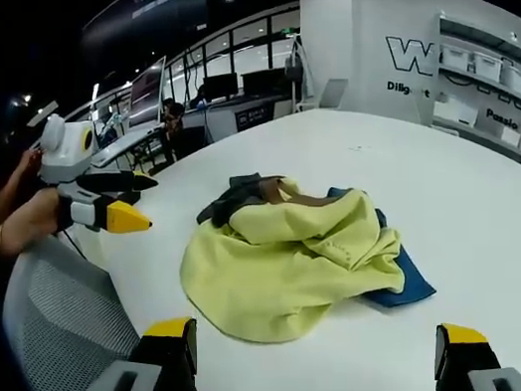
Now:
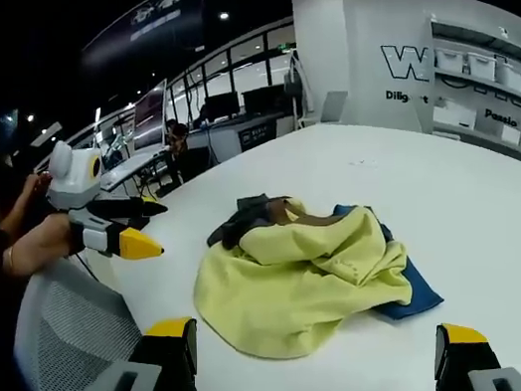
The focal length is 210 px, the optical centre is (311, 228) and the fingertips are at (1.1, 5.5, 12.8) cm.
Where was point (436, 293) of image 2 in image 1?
[429, 284]
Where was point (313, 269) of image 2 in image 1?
[304, 250]
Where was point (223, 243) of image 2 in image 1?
[213, 220]
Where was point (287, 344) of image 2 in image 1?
[275, 327]
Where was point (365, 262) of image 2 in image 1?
[358, 246]
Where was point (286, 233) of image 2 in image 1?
[278, 212]
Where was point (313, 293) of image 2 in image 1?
[303, 276]
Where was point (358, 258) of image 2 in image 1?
[351, 241]
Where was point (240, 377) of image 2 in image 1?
[225, 361]
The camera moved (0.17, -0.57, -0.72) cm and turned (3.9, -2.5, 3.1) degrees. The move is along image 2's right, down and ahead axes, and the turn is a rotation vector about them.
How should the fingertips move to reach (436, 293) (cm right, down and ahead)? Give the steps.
Match in image 1: (429, 284)
Lens distortion: too large to triangulate
Depth by eye ≈ 19.5 cm
Right of the camera ≈ 13.9 cm
Down from the camera ≈ 7.2 cm
From the fingertips = (right, down, depth) - fingertips = (13.9, 7.2, 19.5) - (1.1, 5.5, 12.8) = (12.8, 1.7, 6.7) cm
Would closing now pinch that exact spot? no
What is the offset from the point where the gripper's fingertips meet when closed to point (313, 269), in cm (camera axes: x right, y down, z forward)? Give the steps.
Match in image 1: (304, 250)
Lens distortion: small
With the camera's turn undone = (304, 250) rotated by (-3.9, 2.5, -3.1) degrees = (315, 265)
Parallax in y = 265 - 269 = -4 px, too small to triangulate
Depth by eye ≈ 23.8 cm
Right of the camera = (x - centre x) × depth / focal length = (313 - 311) × 23.8 / 210 = 0.2 cm
Down from the camera = (y - centre y) × depth / focal length = (269 - 228) × 23.8 / 210 = 4.6 cm
From the fingertips = (right, down, depth) - fingertips = (0.2, 4.6, 23.8) - (1.1, 5.5, 12.8) = (-0.9, -0.9, 11.0) cm
Would closing now pinch that exact spot? no
